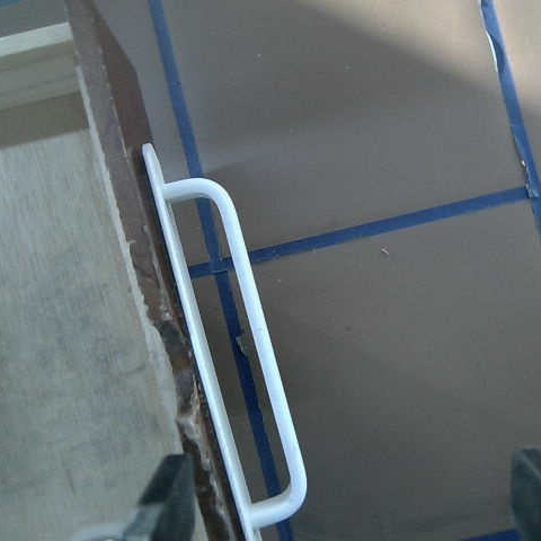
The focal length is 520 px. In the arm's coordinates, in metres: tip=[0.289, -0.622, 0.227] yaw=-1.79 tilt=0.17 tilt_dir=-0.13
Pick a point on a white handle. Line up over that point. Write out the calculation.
White handle: at (274, 510)
Going straight down, the gripper lands at: (334, 371)
Error right in the image: about -0.032 m
Error up in the image: about -0.046 m
Image right, in the arm's axes = (cos(yaw), sin(yaw)) = (cos(-1.79), sin(-1.79)) = (-0.217, -0.976)
Image up, in the arm's axes = (-sin(yaw), cos(yaw)) = (0.976, -0.217)
Move = error right * image right + error up * image up = -0.032 * (-0.217, -0.976) + (-0.046) * (0.976, -0.217) = (-0.038, 0.041) m
Target = tip + move = (0.289, -0.622) + (-0.038, 0.041) = (0.251, -0.581) m
Length of the move = sqrt((-0.038)^2 + 0.041^2) = 0.056 m
Already lined up (within 0.02 m)? 0.056 >= 0.02, so no
